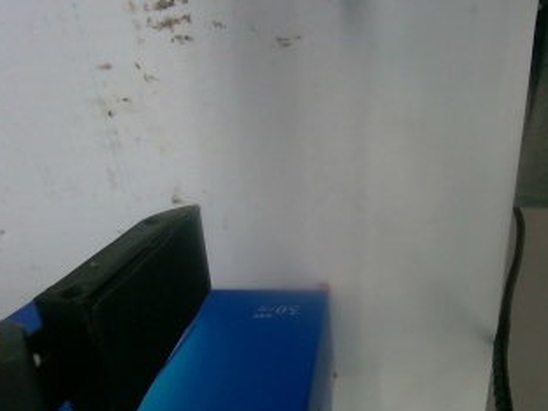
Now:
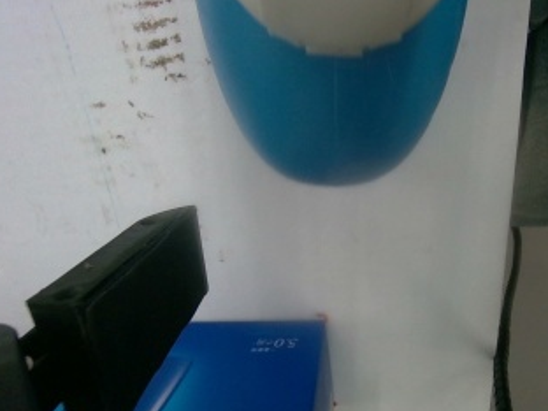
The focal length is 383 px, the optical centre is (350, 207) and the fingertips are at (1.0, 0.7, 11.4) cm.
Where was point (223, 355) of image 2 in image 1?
[225, 321]
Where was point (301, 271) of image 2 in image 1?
[304, 240]
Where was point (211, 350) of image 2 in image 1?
[212, 317]
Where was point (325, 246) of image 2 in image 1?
[329, 216]
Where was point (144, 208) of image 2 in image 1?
[150, 172]
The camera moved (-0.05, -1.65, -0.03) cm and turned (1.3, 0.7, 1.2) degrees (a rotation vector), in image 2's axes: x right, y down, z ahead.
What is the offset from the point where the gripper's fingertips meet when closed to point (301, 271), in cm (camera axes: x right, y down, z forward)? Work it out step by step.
Match in image 1: (304, 240)
Lens distortion: small
Corrected for the turn = (304, 240) rotated by (-1.3, -0.7, -1.2) degrees = (300, 250)
Shift in y = 250 - 271 = -21 px
Pixels from centre = 250 - 207 = 43 px
Depth = (focal length * move down - pixels from centre * move ahead) / shift = (383 * (-1.65) - 43 * (-0.03)) / (-21) = (-631.95 - (-1.29)) / (-21) = -630.66 / (-21) = 30.0 cm
Right of the camera = (x - centre x) * depth / focal length = (301 - 350) * 30.0 / 383 = -3.8 cm
Down from the camera = (y - centre y) * depth / focal length = (271 - 207) * 30.0 / 383 = 5.0 cm
From the fingertips = (right, down, depth) - fingertips = (-3.8, 5.0, 30.0) - (1.0, 0.7, 11.4) = (-4.8, 4.3, 18.6) cm
Between the fingers? no
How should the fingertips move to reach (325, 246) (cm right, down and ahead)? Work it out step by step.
Match in image 1: (329, 216)
Lens distortion: small
Corrected for the turn = (329, 216) rotated by (-1.3, -0.7, -1.2) degrees = (325, 225)
Shift in y = 225 - 246 = -21 px
Pixels from centre = 225 - 207 = 18 px
Depth = (focal length * move down - pixels from centre * move ahead) / shift = (383 * (-1.65) - 18 * (-0.03)) / (-21) = (-631.95 - (-0.54)) / (-21) = -631.41 / (-21) = 30.1 cm
Right of the camera = (x - centre x) * depth / focal length = (325 - 350) * 30.1 / 383 = -2.0 cm
Down from the camera = (y - centre y) * depth / focal length = (246 - 207) * 30.1 / 383 = 3.1 cm
From the fingertips = (right, down, depth) - fingertips = (-2.0, 3.1, 30.1) - (1.0, 0.7, 11.4) = (-3.0, 2.4, 18.7) cm
Between the fingers? no
